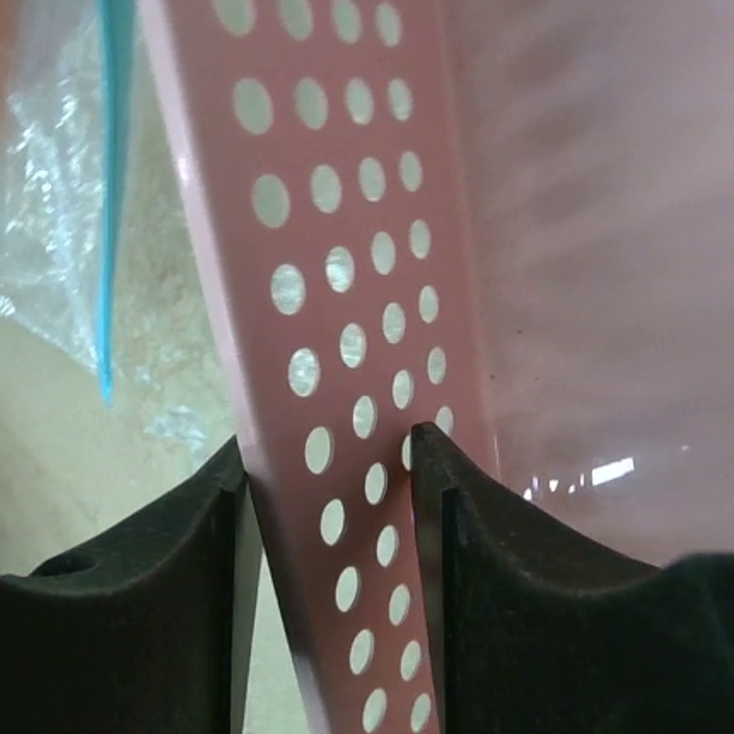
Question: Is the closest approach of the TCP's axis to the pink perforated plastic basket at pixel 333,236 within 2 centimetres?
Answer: No

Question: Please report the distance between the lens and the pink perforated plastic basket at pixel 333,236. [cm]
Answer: 12.4 centimetres

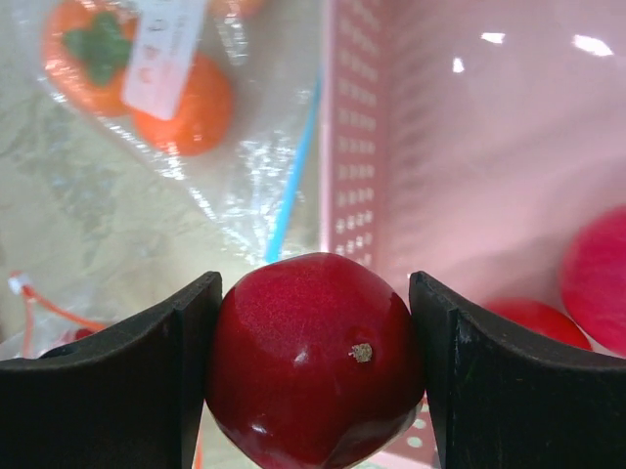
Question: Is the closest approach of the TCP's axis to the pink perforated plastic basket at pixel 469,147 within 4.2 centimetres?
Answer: No

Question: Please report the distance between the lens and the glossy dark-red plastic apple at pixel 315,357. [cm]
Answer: 10.4 centimetres

